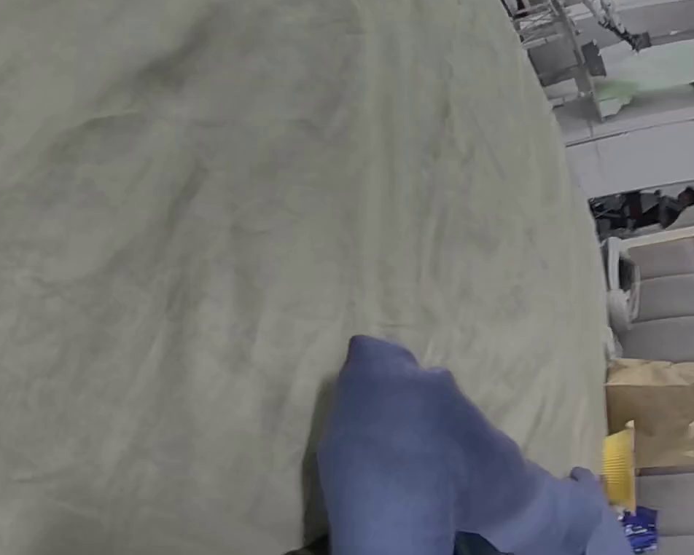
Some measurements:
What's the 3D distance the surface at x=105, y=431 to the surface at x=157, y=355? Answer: approx. 21 millimetres
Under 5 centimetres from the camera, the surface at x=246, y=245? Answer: no
